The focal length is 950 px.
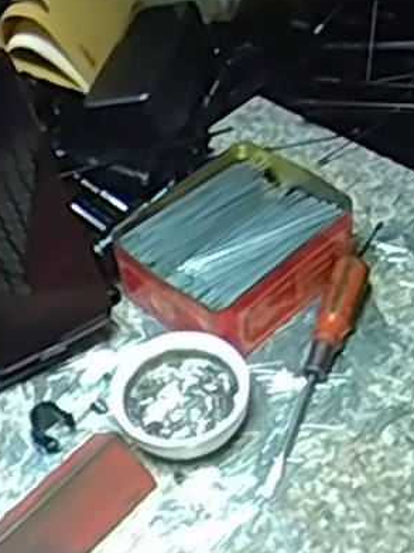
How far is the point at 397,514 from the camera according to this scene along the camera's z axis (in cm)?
47.7

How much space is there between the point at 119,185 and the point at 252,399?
0.566 feet

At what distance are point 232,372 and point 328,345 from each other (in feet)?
0.187

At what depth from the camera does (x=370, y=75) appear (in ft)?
2.318

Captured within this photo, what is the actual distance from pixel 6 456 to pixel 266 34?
17.23 inches

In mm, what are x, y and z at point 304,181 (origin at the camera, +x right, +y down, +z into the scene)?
(62, -60, 602)

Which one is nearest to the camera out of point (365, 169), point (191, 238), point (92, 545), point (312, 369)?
point (92, 545)

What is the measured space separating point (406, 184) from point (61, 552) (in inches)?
13.16

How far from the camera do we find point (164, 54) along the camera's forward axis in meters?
0.699

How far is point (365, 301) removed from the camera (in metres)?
0.576

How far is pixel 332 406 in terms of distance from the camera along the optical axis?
525 mm

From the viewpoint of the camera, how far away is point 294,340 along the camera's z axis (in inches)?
22.20

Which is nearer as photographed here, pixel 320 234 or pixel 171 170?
pixel 320 234

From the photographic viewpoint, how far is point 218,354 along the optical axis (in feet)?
1.744

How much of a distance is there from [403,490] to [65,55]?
0.373 meters

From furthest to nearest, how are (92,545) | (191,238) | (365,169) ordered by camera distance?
(365,169), (191,238), (92,545)

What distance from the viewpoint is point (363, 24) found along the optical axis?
2.389 feet

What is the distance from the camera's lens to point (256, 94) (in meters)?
0.736

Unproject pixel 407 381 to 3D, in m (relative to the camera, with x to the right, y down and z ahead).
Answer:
(0.113, 0.059, 0.533)

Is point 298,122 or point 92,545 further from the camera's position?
point 298,122

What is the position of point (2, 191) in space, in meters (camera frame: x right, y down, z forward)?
(-0.214, -0.089, 1.006)

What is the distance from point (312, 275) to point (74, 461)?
17.8cm

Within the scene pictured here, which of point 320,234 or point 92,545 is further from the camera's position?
point 320,234
